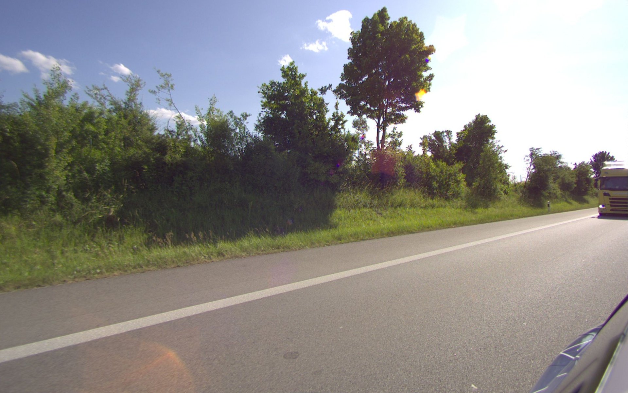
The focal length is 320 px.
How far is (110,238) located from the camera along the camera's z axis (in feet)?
27.6

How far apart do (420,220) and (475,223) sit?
367 cm

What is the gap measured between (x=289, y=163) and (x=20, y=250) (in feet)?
30.2

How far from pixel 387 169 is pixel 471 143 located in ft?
68.3

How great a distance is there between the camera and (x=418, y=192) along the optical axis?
65.4 feet

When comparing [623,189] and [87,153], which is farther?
[623,189]

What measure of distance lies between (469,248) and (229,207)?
306 inches

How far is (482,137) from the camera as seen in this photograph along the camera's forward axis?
119 feet

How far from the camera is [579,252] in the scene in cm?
828

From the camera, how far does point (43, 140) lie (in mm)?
8872

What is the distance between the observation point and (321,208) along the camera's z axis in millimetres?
14265

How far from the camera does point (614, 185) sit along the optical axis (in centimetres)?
2411

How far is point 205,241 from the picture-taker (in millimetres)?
9290

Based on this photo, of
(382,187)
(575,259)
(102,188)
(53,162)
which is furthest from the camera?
(382,187)

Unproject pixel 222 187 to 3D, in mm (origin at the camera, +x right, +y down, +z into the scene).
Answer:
(-3297, -209, 12259)

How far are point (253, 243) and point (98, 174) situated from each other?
5.46m

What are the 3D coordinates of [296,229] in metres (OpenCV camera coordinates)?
(-0.48, 1.27, 11.73)

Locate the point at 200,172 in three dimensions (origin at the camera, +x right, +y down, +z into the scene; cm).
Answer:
(-409, -71, 1209)

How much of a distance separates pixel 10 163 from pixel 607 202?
32948 mm

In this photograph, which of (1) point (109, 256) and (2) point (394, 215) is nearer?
(1) point (109, 256)

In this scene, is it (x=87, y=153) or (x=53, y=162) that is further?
(x=87, y=153)

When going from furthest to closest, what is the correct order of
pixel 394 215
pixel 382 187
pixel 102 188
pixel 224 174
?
pixel 382 187 > pixel 394 215 > pixel 224 174 > pixel 102 188

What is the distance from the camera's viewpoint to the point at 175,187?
35.9 ft
